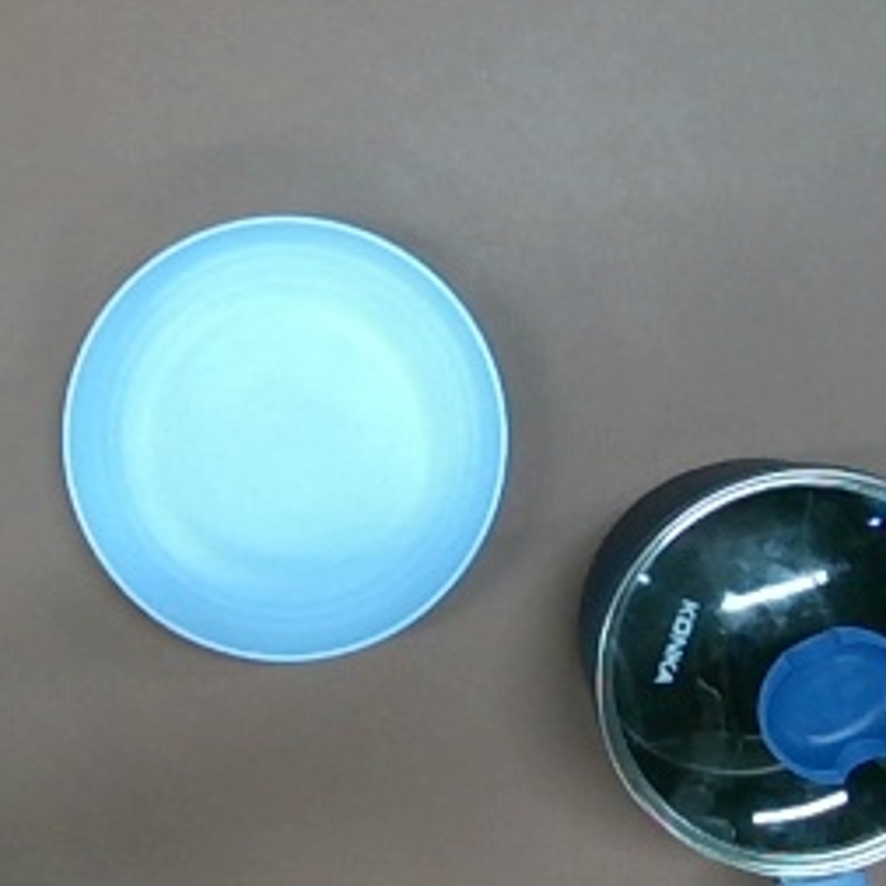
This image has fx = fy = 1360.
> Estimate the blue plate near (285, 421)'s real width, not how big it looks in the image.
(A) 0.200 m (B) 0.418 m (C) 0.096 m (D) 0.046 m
A
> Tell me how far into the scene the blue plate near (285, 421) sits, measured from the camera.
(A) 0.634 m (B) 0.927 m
A
